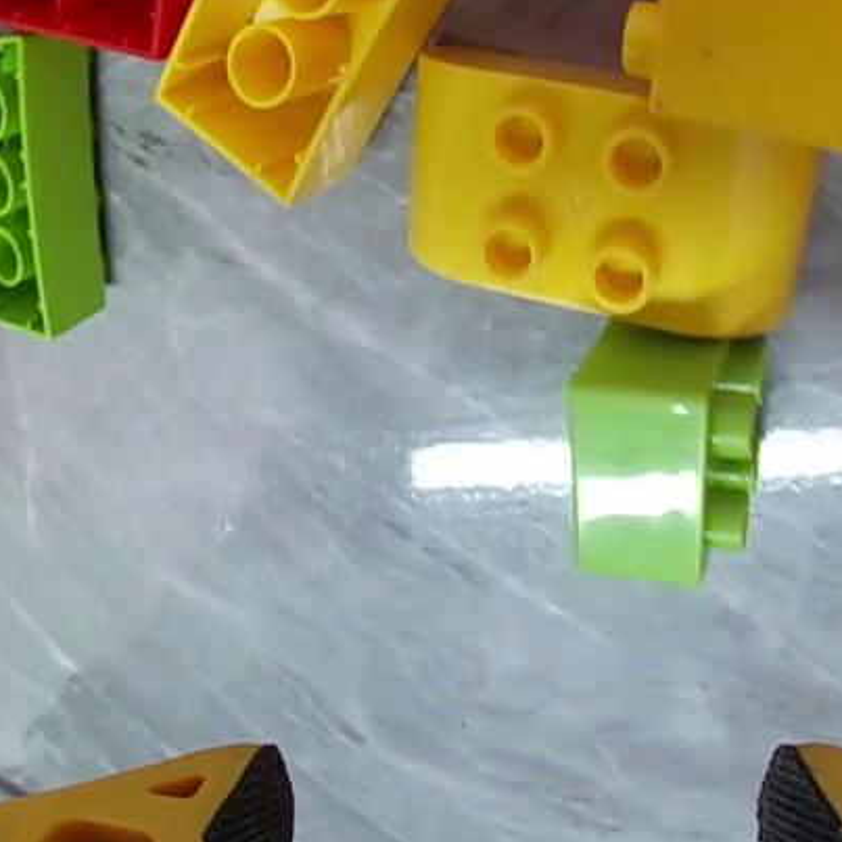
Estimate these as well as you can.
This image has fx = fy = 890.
If the camera turned away from the yellow brick at x=828, y=13 by mistake, from which edge of the view would the yellow brick at x=828, y=13 leave, right or left?
right

If the camera rolled a full turn around its lens axis, which side of the image would the green lego at x=665, y=410 be on, left or right?
right

A vertical line sweeps across the photo from right to left. Which does it reach last, the green lego at x=665, y=410 or the yellow brick at x=828, y=13?
the green lego

